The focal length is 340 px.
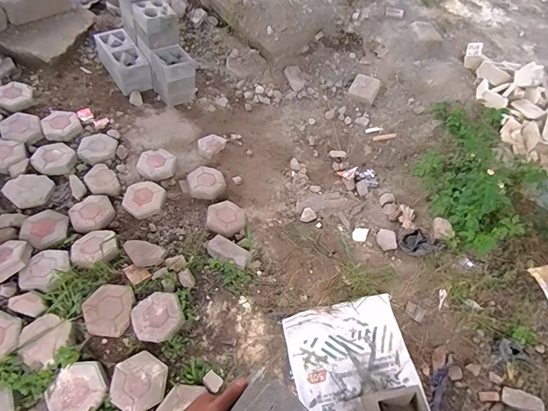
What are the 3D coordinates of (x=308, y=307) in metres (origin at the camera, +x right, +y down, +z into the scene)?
(0.158, 0.462, 1.564)

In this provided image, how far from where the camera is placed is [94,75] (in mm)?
2153

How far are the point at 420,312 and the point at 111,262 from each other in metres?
1.426

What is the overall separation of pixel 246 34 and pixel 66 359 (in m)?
2.166

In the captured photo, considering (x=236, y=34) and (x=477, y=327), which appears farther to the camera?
(x=236, y=34)

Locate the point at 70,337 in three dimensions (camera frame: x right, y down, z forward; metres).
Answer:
(-0.772, 0.501, 1.312)

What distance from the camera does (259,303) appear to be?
60.71 inches

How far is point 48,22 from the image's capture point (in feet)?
7.159

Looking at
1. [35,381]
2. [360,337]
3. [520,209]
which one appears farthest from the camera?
[520,209]

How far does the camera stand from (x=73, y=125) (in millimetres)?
1931

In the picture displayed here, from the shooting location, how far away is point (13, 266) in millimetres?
1422

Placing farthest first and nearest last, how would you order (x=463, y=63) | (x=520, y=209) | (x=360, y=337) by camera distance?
(x=463, y=63) > (x=520, y=209) > (x=360, y=337)

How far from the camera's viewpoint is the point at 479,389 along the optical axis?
1.458 m

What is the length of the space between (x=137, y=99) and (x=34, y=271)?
3.894 ft

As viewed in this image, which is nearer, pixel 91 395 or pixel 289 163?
pixel 91 395

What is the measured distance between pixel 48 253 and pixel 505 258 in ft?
6.963

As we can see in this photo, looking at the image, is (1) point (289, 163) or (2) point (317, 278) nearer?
(2) point (317, 278)

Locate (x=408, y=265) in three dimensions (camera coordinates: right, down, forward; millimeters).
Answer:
(670, 299, 1720)

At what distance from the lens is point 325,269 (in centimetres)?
167.5

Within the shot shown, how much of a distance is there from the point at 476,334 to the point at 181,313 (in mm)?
1317

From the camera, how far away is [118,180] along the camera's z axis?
5.824 feet

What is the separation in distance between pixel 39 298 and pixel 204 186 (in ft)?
2.914

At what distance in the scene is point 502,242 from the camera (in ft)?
5.578
